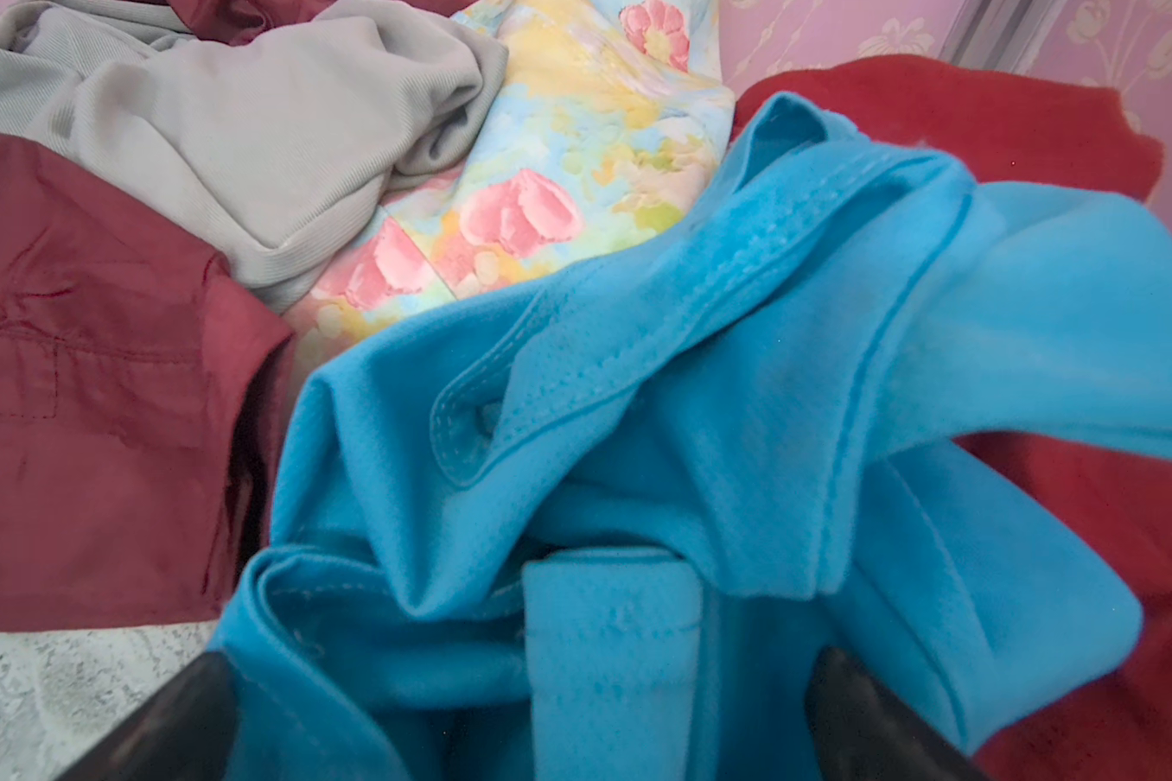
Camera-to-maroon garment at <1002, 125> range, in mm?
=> Roughly 191 millimetres.
